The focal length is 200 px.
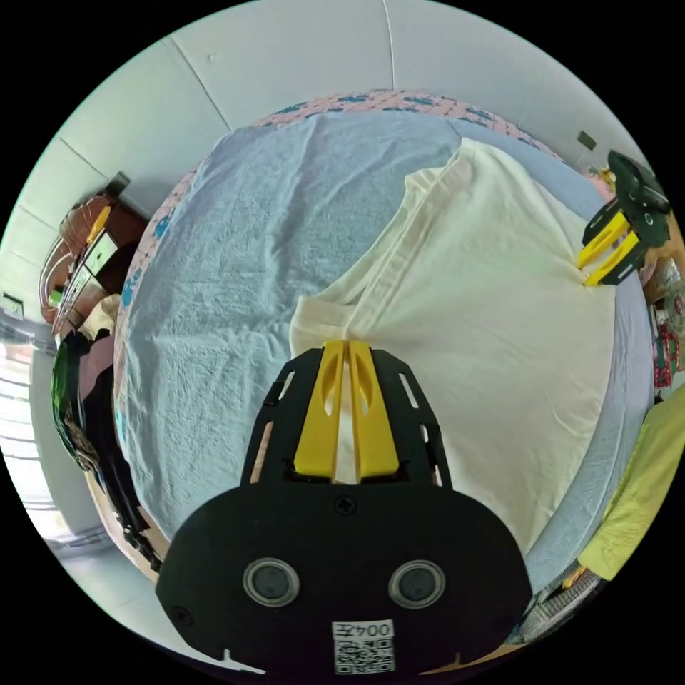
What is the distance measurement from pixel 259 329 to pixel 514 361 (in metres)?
0.33

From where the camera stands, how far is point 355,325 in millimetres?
229

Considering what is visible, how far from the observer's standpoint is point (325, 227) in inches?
10.63

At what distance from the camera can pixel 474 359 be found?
205 mm

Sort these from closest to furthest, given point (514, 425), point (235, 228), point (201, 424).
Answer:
1. point (514, 425)
2. point (201, 424)
3. point (235, 228)

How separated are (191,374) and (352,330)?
10.28 inches

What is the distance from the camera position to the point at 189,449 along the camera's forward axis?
0.25 metres

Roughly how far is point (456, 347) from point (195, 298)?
39.8 cm

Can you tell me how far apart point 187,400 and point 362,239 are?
14.38 inches

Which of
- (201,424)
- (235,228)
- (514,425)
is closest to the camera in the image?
(514,425)

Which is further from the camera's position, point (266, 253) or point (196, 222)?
point (196, 222)

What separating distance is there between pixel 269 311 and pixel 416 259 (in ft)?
0.67

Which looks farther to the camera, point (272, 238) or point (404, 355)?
point (272, 238)

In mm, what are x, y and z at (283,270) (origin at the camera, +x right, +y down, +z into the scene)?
(-85, -110, 264)

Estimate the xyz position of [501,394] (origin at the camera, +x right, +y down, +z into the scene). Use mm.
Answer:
(188, 55, 194)

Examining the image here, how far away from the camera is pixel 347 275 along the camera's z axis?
0.806ft

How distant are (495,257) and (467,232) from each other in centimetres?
5.3

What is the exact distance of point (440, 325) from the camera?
0.713 feet

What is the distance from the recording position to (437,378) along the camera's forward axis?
20.8 centimetres

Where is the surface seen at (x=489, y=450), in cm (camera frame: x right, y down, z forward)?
(17.8, 12.5, 18.8)

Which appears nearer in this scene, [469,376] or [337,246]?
[469,376]

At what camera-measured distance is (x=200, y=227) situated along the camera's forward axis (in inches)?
12.32

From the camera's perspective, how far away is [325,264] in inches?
10.24
